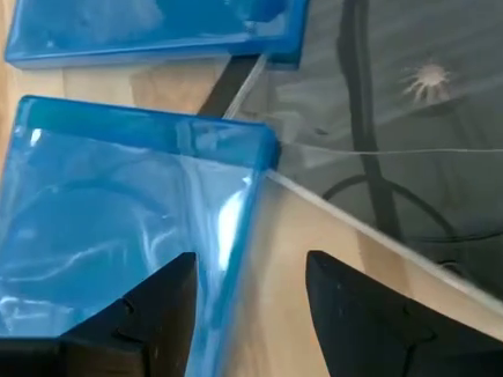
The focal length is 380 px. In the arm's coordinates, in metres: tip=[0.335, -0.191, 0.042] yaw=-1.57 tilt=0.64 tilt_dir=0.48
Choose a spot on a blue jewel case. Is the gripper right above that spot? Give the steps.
Blue jewel case: at (119, 229)
Going straight down, the gripper lands at: (285, 274)
Gap right in the image ~ -0.065 m
Gap up in the image ~ 0.019 m
Image right, in the arm's axes = (cos(yaw), sin(yaw)) = (cos(-1.57), sin(-1.57)) = (0.001, -1.000)
Image up, in the arm's axes = (-sin(yaw), cos(yaw)) = (1.000, 0.001)
Move = gap right * image right + gap up * image up = -0.065 * (0.001, -1.000) + 0.019 * (1.000, 0.001) = (0.019, 0.065) m
Target = tip + move = (0.335, -0.191) + (0.019, 0.065) = (0.354, -0.126) m
Length of the move = sqrt(0.019**2 + 0.065**2) = 0.068 m
Lined up (within 0.02 m)? 0.068 >= 0.02, so no
